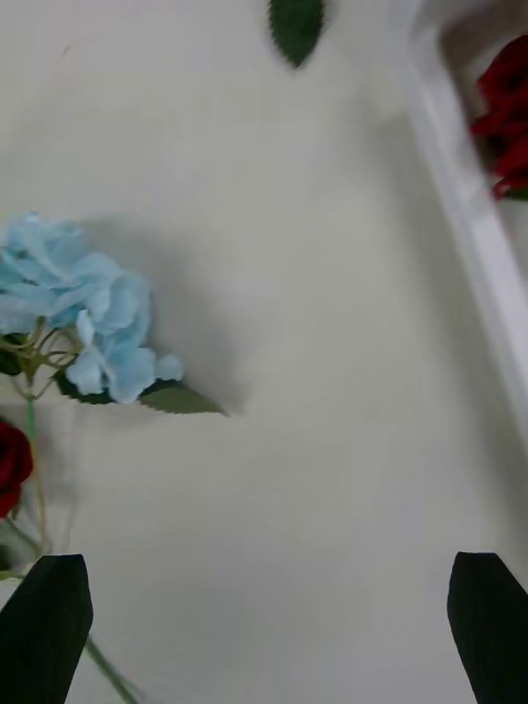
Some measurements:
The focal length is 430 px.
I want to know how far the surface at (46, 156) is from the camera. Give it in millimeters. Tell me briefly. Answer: The estimated depth of the surface at (46, 156) from the camera is 273 mm.
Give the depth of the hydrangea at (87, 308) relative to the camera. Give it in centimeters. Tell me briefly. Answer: Seen from the camera, the hydrangea at (87, 308) lies at a depth of 23.1 cm.
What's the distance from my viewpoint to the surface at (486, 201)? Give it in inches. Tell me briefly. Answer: The surface at (486, 201) has a depth from the camera of 7.1 in.
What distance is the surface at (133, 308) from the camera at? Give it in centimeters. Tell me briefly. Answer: From where the picture was taken, the surface at (133, 308) is about 23.5 cm away.
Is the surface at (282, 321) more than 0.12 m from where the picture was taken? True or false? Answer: True.
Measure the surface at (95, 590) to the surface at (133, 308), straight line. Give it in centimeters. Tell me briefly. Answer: Measured point to point, the surface at (95, 590) and the surface at (133, 308) are 24.7 cm apart.
